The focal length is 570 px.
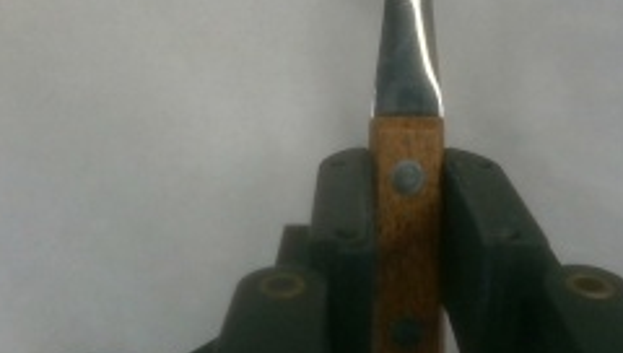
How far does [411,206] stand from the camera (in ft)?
0.275

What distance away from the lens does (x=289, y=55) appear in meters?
0.138

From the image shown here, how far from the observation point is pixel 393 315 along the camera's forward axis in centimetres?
8.5

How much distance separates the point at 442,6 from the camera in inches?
5.32

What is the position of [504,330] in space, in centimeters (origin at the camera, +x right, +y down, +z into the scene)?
(2.4, 1.9, 6.9)

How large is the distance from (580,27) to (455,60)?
32 mm

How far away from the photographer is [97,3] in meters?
0.143

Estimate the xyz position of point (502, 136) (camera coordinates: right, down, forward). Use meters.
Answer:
(0.046, -0.010, 0.131)

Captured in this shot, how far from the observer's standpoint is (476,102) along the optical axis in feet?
0.435

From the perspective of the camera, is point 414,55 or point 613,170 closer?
point 414,55

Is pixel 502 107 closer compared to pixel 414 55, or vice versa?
pixel 414 55

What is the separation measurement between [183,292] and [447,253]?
2.92 inches

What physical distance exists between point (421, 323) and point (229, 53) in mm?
84

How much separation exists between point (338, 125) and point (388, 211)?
5.4 cm

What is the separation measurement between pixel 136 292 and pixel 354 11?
85 mm

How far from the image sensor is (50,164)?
141 millimetres

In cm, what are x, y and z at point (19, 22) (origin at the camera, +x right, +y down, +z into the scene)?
(-7.2, -3.9, 14.4)

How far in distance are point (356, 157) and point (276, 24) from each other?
0.194ft

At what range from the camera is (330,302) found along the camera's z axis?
70mm

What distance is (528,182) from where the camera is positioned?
13.0 cm

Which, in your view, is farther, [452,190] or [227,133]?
[227,133]
